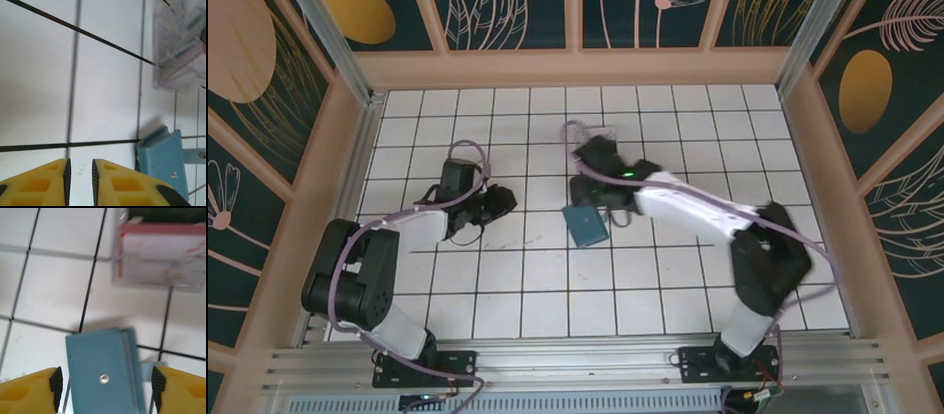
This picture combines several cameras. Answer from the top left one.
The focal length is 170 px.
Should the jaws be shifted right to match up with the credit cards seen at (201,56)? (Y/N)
Y.
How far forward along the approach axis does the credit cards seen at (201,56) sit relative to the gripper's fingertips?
0.132 meters.
